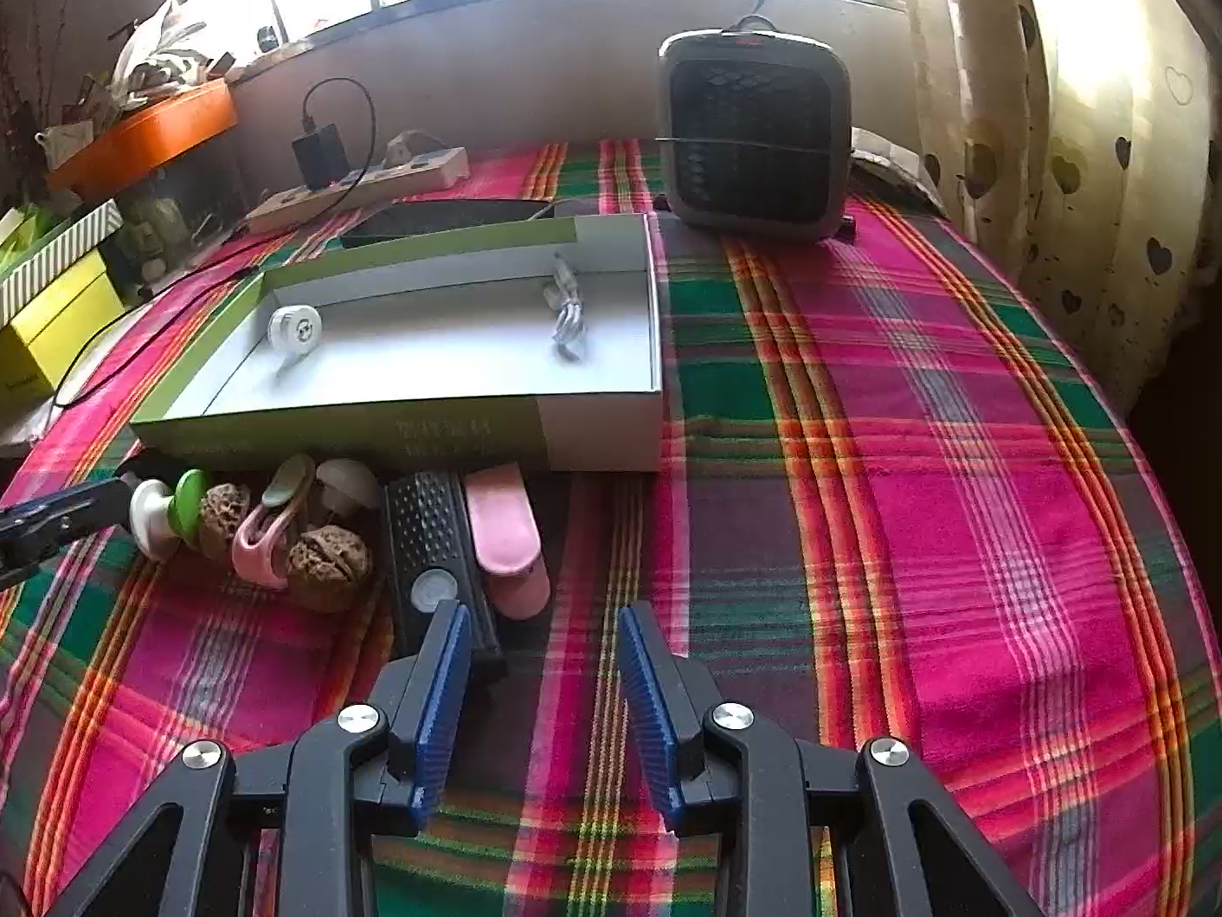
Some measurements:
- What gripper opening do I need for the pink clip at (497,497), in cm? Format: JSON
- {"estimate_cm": 1.8}
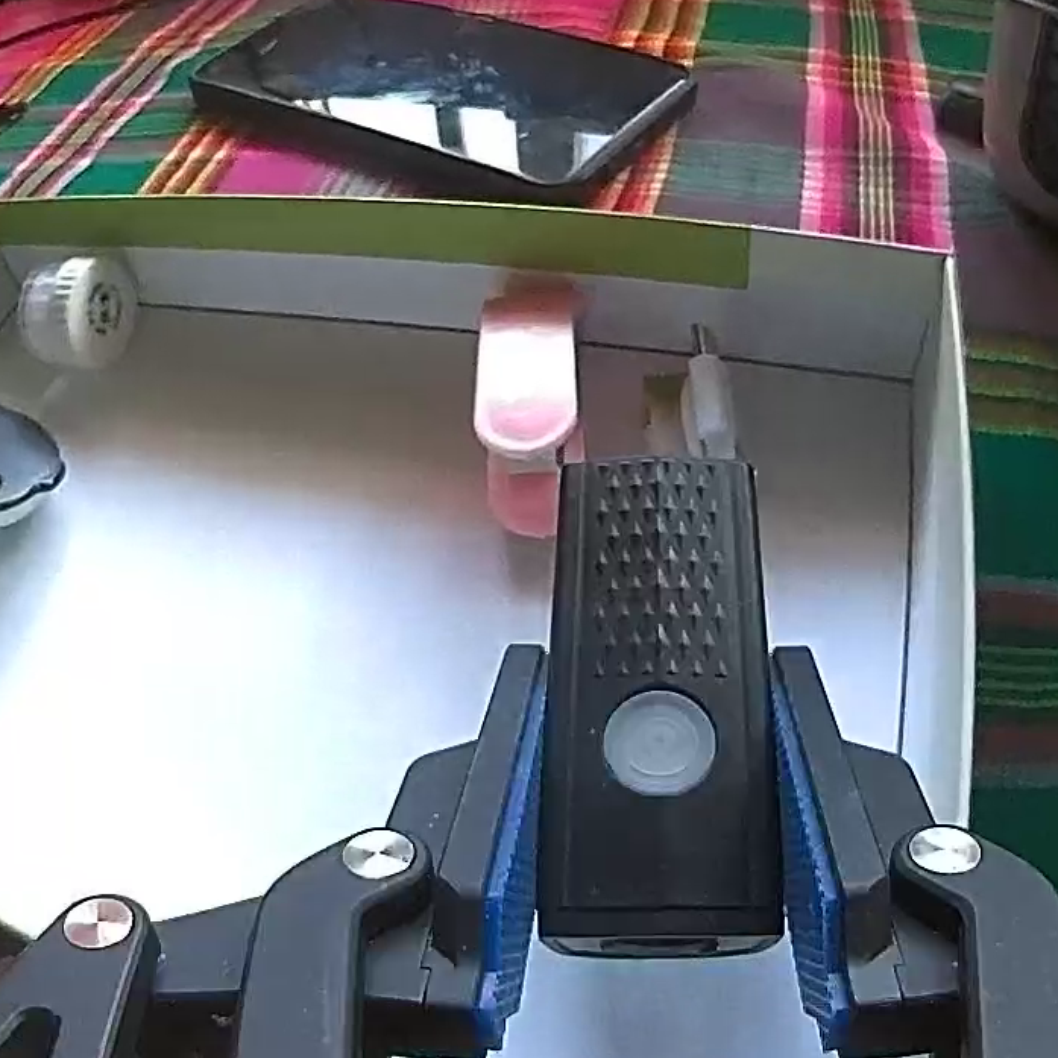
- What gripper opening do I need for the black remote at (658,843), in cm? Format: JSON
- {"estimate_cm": 2.6}
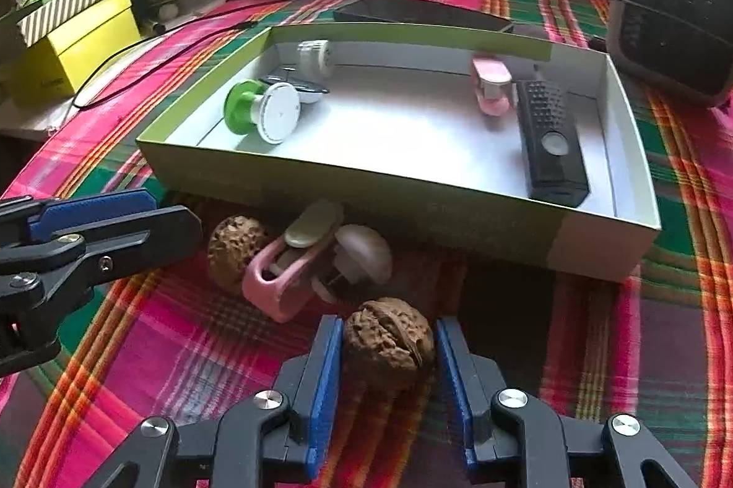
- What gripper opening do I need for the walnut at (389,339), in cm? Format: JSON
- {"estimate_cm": 2.8}
